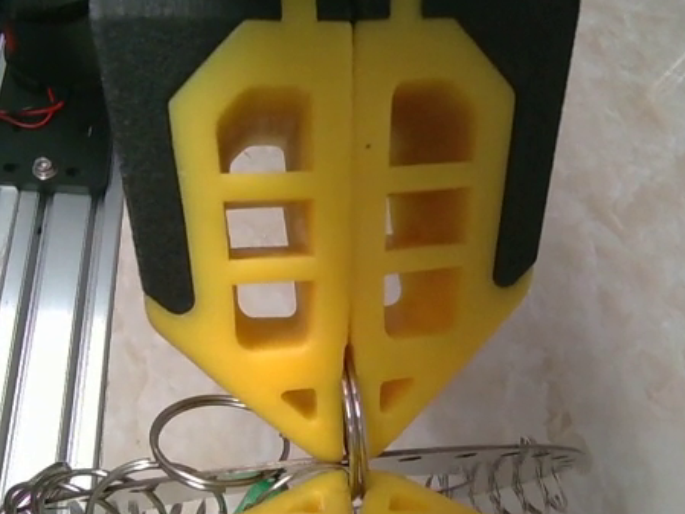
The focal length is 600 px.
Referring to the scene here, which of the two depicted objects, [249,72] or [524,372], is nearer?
[249,72]

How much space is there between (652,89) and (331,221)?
0.586m

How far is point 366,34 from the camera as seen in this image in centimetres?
6.7

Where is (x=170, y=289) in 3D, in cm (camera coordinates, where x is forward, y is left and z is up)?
(7.5, 2.1, -0.4)

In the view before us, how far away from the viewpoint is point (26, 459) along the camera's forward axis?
0.983ft

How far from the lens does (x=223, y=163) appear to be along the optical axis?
0.075 meters

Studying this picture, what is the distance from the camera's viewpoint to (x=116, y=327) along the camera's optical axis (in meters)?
0.342

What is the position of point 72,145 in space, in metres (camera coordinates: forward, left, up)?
(0.383, 0.170, 0.070)

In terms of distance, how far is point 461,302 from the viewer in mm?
83

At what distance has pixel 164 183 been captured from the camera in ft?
0.231

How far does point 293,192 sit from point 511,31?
31mm

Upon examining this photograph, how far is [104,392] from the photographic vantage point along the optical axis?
1.065 feet

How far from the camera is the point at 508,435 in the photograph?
1.196ft

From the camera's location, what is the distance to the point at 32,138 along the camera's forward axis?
1.247ft

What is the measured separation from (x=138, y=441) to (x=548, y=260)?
0.301 meters

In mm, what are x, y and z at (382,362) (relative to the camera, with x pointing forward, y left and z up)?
(84, -6, -15)

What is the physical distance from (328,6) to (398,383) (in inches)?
2.05

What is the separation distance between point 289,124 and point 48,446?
294mm

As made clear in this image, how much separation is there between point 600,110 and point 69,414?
1.565ft

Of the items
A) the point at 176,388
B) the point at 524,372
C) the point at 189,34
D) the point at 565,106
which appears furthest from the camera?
the point at 565,106

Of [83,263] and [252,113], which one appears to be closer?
[252,113]

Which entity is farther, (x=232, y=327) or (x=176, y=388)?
(x=176, y=388)

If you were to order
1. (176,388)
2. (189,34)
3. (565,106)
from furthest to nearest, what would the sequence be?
(565,106)
(176,388)
(189,34)
